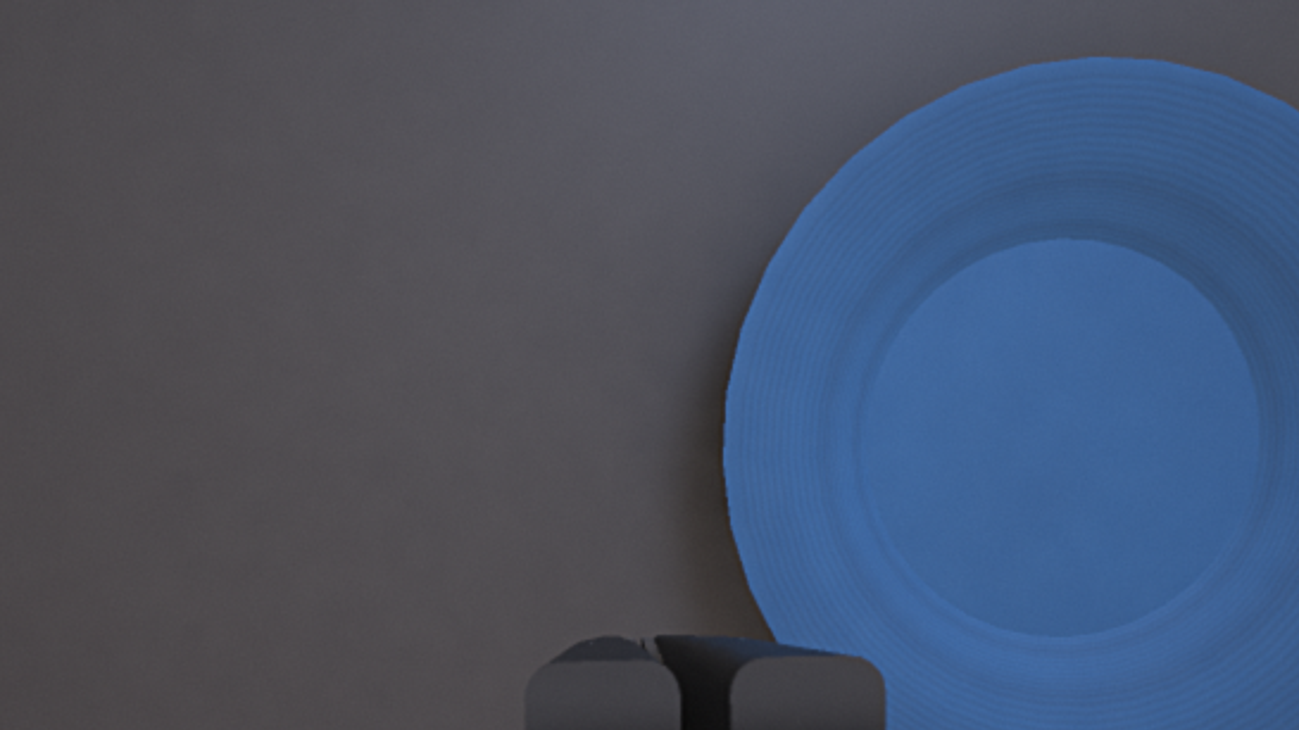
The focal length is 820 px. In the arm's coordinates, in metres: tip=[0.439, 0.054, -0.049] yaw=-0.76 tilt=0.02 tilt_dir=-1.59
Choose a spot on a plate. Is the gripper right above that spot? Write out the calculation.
Plate: pixel (1048, 426)
Where the gripper would land: (612, 608)
Error right in the image: about 0.097 m
Error up in the image: about 0.040 m
Image right, in the arm's axes = (cos(yaw), sin(yaw)) = (cos(-0.76), sin(-0.76)) = (0.725, -0.689)
Image up, in the arm's axes = (-sin(yaw), cos(yaw)) = (0.689, 0.725)
Move = error right * image right + error up * image up = 0.097 * (0.725, -0.689) + 0.040 * (0.689, 0.725) = (0.098, -0.038) m
Target = tip + move = (0.439, 0.054) + (0.098, -0.038) = (0.537, 0.016) m
Length of the move = sqrt(0.098^2 + (-0.038)^2) = 0.105 m
Lined up (within 0.02 m)? 0.105 >= 0.02, so no
